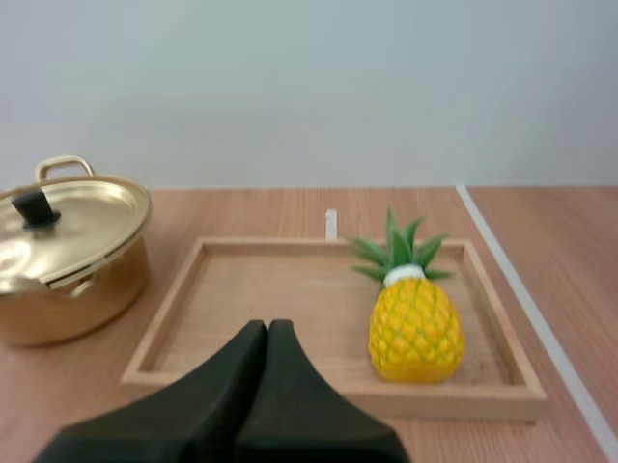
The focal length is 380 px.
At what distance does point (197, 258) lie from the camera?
0.345 metres

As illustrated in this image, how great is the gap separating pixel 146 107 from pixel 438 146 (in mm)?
353

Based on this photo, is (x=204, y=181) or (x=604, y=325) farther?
(x=204, y=181)

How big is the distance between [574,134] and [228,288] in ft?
1.400

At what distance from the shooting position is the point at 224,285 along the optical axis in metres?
0.328

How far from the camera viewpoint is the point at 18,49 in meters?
0.412

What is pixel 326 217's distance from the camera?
1.410 feet

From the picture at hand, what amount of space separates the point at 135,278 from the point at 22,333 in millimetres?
85

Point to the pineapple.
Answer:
[414,328]

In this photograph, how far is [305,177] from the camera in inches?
19.08

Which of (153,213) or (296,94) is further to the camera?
(153,213)

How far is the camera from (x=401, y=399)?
0.224m

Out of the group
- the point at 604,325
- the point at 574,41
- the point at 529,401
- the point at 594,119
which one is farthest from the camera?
the point at 594,119

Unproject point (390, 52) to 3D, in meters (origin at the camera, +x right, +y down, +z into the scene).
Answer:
(0.084, -0.193, 0.393)

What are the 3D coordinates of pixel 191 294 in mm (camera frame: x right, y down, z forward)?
(-103, 51, 321)

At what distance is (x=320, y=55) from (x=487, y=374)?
1.118 feet

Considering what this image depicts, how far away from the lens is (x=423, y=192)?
0.470 m

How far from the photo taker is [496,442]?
0.718ft

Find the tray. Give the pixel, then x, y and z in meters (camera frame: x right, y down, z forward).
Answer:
(463, 397), at (0.089, 0.096, 0.219)
